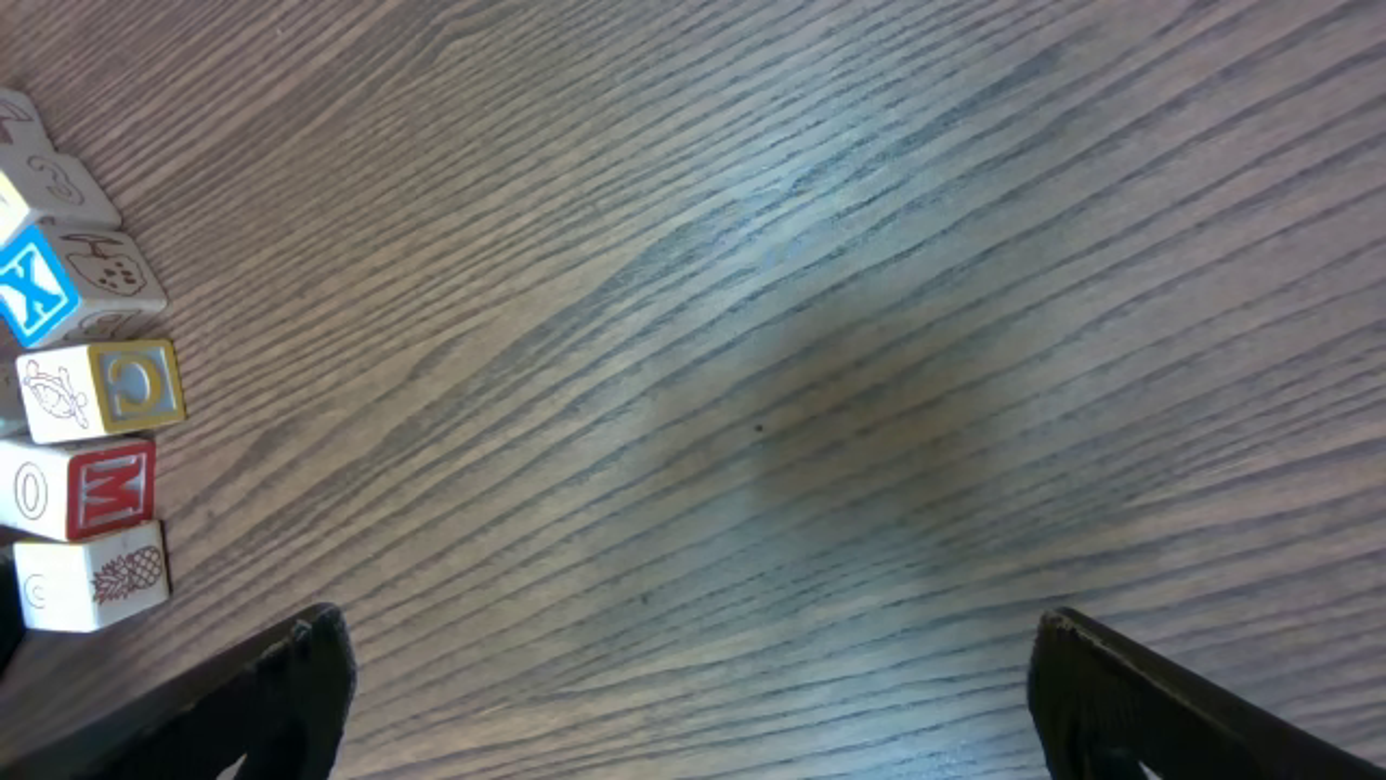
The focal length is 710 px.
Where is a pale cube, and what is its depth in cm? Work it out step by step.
Location: (98, 575)
Endpoints: (86, 542), (100, 630)
Size in the image = √((100 - 86)² + (630 - 542)²) = 89 px
Physical size ≈ 3.0 cm
Distance = focal length × physical size / size in the image = 710 × 3.0 / 89 = 23.9 cm
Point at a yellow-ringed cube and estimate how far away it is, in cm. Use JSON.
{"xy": [126, 388], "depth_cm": 23.1}
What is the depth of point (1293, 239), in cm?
17.3
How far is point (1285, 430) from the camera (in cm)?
17.8
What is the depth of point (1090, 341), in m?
0.185
